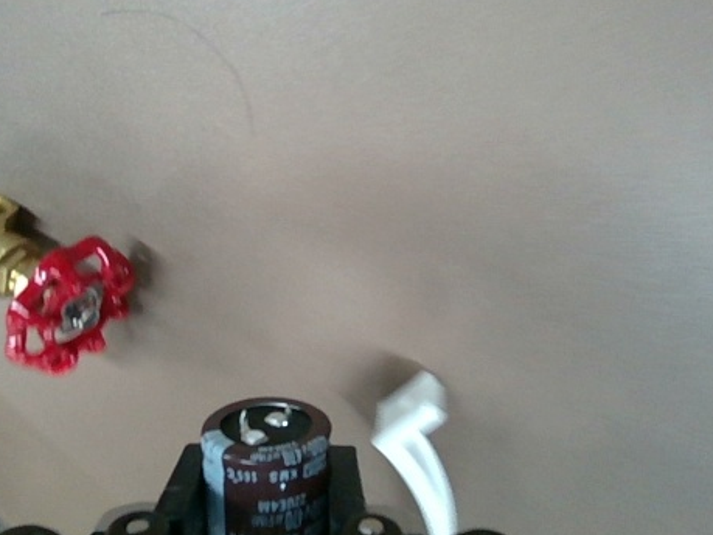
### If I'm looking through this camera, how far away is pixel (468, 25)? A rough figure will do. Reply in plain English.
194 mm.

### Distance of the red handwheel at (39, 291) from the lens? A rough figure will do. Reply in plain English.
It's roughly 181 mm from the lens.

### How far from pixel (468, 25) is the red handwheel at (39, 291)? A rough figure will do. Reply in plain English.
approx 159 mm

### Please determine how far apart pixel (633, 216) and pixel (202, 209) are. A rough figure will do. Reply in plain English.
About 148 mm.

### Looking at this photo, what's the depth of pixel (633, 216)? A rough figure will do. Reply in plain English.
Roughly 207 mm from the viewpoint.

